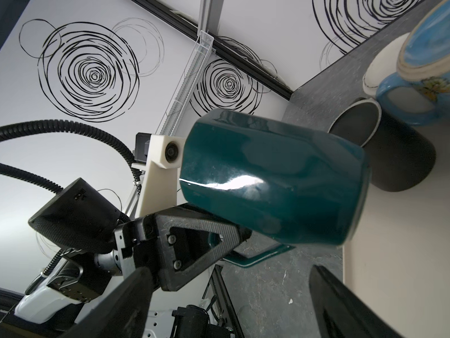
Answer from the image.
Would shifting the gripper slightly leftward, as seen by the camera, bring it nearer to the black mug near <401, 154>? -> no
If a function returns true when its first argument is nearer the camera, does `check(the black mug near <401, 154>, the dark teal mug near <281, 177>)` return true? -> no
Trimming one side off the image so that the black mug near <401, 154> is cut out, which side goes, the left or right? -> right
